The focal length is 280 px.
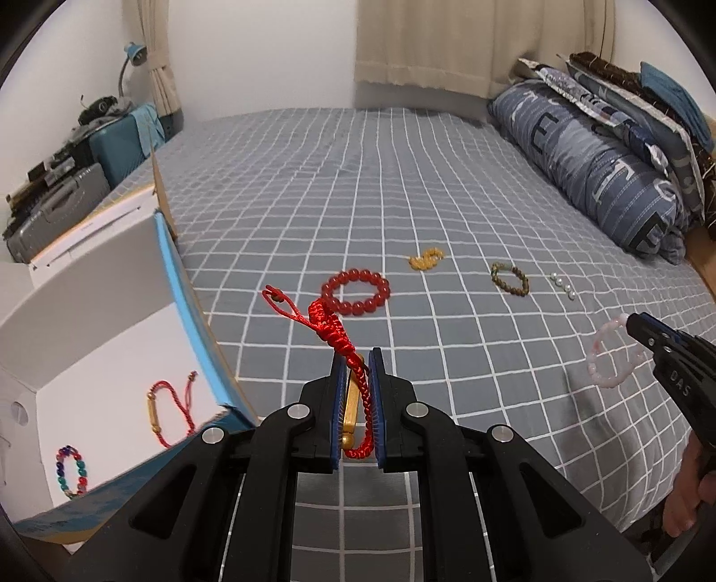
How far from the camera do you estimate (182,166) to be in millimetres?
695

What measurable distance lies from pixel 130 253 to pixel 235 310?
0.140 meters

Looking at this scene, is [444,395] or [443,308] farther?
[443,308]

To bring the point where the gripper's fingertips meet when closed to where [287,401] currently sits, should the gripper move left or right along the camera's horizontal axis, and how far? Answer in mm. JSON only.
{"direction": "left", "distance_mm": 60}

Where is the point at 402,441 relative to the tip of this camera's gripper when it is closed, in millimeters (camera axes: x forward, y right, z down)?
(-63, 13, 6)

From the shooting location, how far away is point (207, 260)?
1.156 feet

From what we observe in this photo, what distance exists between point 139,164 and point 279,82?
0.681m

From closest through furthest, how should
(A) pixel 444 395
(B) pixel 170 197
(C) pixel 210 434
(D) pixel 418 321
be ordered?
(C) pixel 210 434, (A) pixel 444 395, (D) pixel 418 321, (B) pixel 170 197

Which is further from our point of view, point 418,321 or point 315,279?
point 315,279

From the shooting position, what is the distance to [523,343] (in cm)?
26.3

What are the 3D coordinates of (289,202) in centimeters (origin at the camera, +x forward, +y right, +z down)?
(48.6, -12.4, -17.1)

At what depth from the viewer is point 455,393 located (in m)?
0.228

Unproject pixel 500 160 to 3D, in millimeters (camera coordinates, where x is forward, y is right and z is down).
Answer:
(749, 482, -447)

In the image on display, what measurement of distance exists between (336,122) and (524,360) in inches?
38.60

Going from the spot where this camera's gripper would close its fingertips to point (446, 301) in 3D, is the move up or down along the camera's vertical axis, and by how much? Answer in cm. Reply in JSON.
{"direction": "up", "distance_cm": 2.7}

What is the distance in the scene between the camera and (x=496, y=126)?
36.63 inches

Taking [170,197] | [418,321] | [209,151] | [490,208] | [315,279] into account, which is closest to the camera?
[418,321]

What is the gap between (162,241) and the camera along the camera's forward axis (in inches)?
7.41

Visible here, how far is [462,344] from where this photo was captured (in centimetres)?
26.5

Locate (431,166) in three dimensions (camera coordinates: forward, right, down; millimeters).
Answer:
(665, 204, -343)

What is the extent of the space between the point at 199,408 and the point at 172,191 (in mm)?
618

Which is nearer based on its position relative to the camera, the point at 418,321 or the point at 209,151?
the point at 418,321

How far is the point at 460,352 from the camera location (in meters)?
0.259

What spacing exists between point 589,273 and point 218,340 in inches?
22.06

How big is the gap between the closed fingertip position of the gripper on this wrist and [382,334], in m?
0.145

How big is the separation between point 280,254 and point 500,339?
0.974 ft

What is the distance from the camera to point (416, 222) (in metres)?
0.439
